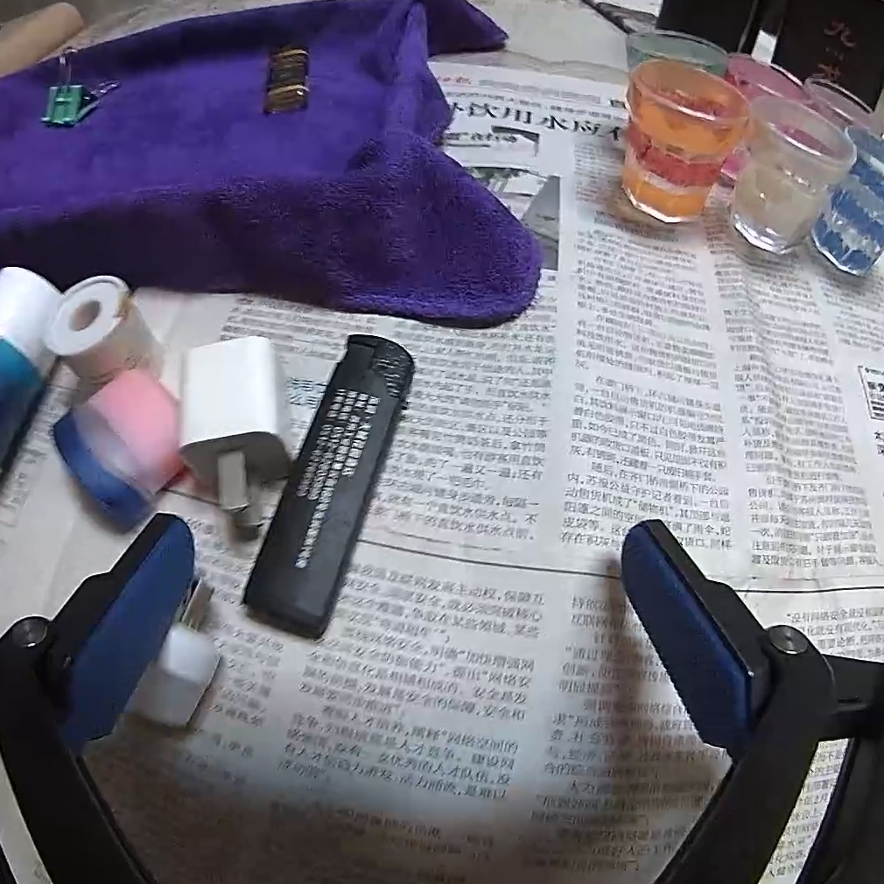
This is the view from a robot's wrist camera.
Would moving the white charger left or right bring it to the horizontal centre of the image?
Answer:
right
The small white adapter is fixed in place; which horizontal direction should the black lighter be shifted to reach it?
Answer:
left
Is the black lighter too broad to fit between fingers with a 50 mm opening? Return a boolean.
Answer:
False
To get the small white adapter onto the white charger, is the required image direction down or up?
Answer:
up
